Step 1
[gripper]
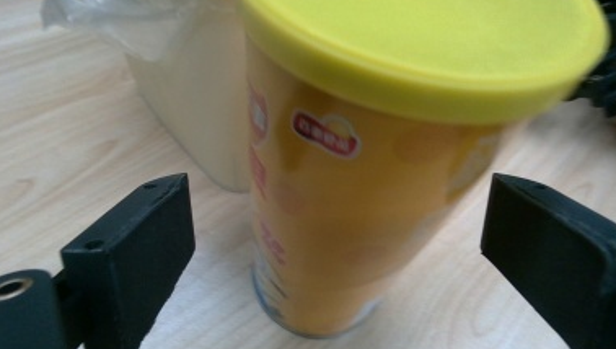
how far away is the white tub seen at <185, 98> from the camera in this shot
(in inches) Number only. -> 6.6
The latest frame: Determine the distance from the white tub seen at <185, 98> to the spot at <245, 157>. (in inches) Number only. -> 1.6
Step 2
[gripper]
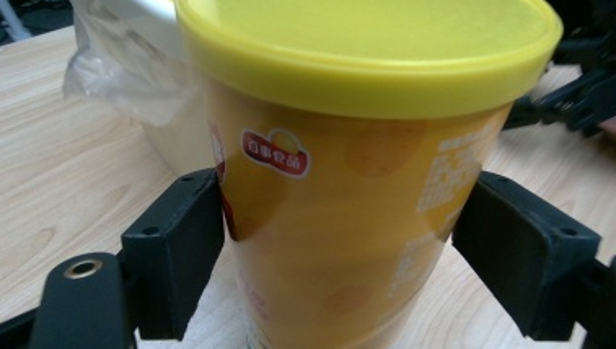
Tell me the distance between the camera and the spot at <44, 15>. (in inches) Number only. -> 59.1
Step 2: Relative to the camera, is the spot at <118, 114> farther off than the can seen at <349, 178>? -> yep
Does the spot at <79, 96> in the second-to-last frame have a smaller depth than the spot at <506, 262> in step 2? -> nope
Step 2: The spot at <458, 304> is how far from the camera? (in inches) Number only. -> 8.3
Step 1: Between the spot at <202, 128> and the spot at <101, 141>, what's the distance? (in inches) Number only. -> 3.6
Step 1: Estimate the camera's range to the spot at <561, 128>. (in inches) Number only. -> 11.2
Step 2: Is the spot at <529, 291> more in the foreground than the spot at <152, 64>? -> yep
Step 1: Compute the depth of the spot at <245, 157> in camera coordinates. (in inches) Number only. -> 7.3
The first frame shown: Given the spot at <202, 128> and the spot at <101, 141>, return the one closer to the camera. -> spot at <202, 128>
